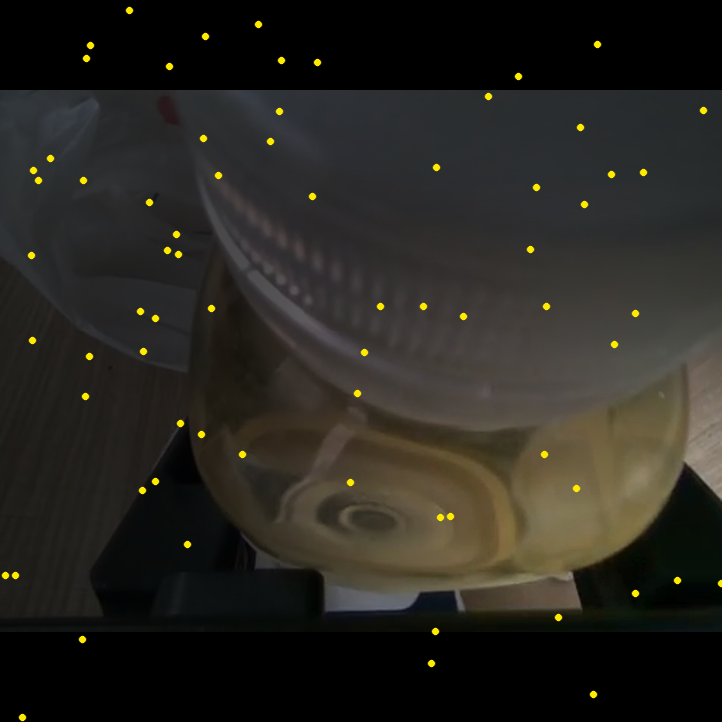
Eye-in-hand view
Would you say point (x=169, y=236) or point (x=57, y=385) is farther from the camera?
point (x=169, y=236)
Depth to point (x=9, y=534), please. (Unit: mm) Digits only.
184
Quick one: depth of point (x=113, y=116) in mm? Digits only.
248
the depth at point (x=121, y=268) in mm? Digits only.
277
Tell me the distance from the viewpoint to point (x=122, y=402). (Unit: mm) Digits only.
245
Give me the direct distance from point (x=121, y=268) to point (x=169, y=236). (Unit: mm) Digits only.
48
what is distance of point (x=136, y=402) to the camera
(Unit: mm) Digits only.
248
